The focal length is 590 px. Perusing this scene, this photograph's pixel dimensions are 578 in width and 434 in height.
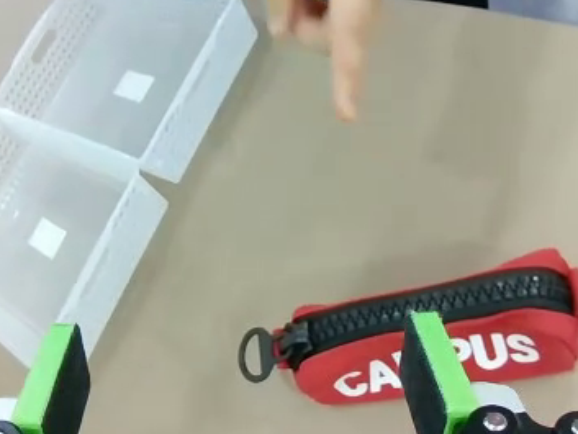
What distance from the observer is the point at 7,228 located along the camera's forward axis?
68.0 cm

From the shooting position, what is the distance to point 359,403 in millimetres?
457

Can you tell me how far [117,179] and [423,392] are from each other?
54.1cm

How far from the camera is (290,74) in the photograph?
23.65 inches

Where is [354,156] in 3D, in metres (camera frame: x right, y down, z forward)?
(0.060, -0.054, 0.540)

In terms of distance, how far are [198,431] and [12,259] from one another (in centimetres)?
32.7

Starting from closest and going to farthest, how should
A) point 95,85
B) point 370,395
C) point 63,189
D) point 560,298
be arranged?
point 560,298 → point 370,395 → point 63,189 → point 95,85

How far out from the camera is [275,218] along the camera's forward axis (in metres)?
0.546

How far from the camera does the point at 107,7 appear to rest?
0.744m

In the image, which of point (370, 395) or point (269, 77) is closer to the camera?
point (370, 395)

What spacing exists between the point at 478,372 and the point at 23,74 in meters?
0.625

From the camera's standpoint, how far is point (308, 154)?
0.558 m

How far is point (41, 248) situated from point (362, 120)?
387 mm

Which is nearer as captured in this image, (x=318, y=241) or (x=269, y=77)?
(x=318, y=241)

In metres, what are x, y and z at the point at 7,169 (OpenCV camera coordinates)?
(-0.362, -0.057, 0.708)

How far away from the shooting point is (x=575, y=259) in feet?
1.419

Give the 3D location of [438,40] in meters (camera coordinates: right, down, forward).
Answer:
(0.147, -0.168, 0.549)

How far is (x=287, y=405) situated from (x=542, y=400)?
20.5 cm

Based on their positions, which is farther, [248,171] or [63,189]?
[63,189]

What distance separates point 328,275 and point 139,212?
191mm

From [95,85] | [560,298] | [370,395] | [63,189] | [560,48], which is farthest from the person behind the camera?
[95,85]

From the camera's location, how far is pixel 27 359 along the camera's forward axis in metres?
0.503

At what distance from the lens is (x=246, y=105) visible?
0.608m
